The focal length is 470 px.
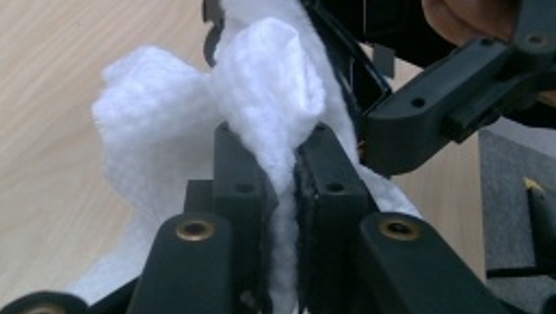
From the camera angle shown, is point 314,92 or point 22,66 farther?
point 22,66

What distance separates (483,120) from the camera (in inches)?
4.70

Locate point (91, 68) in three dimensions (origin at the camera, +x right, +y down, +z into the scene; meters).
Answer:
(-0.127, -0.060, 0.305)

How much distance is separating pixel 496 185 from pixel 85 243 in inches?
57.83

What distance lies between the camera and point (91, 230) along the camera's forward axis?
22.9cm

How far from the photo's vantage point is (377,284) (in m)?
0.064

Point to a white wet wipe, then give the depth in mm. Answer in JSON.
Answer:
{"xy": [254, 83], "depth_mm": 92}

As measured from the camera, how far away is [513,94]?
12.3 centimetres

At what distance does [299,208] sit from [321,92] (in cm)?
2.5

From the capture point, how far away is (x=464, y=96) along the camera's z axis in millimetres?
117

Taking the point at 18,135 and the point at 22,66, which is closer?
the point at 18,135

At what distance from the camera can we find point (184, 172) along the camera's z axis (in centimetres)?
12.5

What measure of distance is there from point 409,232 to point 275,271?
0.027m

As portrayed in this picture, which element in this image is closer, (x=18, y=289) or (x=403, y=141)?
(x=403, y=141)

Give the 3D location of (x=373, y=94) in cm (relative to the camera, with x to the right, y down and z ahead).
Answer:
(2.2, -1.5, 11.3)

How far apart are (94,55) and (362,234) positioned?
29.3 cm

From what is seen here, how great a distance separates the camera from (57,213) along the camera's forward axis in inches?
9.01

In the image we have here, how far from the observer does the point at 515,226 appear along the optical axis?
4.564 ft
